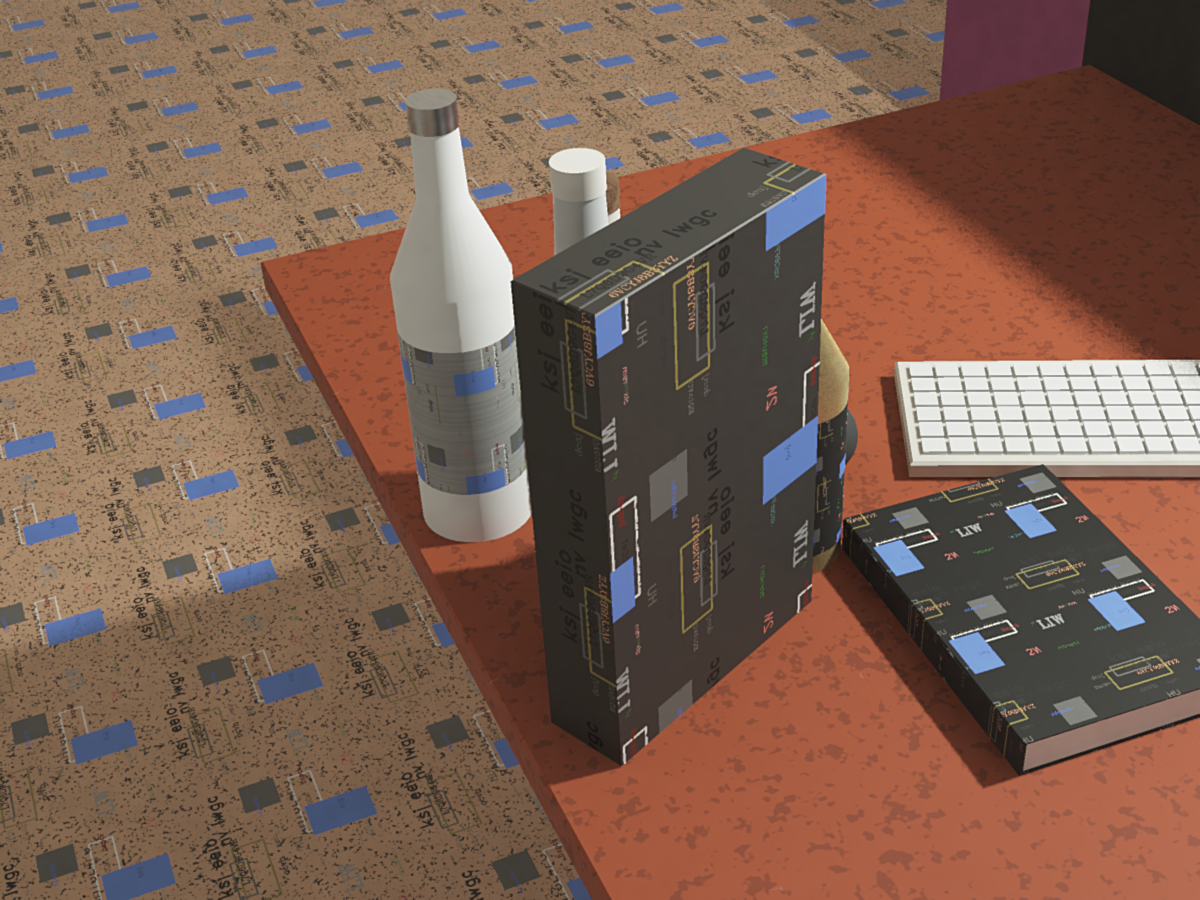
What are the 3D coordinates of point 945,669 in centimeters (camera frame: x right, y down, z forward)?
(20.4, 12.9, 96.4)

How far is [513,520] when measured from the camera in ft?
3.61

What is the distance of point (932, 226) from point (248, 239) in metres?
1.87

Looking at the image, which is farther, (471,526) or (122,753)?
(122,753)

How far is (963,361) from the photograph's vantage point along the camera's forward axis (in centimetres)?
122.2

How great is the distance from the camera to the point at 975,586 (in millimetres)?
998

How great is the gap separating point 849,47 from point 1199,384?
2590 millimetres

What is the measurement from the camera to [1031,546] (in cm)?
102.6

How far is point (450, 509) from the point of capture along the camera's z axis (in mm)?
1085

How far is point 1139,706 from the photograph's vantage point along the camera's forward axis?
2.985ft

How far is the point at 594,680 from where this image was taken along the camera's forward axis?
902 millimetres

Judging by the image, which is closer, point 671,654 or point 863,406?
point 671,654

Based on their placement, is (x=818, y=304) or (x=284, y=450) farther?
(x=284, y=450)

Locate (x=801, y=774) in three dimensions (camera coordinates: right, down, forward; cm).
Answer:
(11.3, 18.1, 91.5)

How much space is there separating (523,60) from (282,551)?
1.74 m

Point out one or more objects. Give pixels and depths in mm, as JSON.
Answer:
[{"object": "box", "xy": [673, 442], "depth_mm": 842}]

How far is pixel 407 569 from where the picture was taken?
87.57 inches

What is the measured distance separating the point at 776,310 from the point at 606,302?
14.2 cm
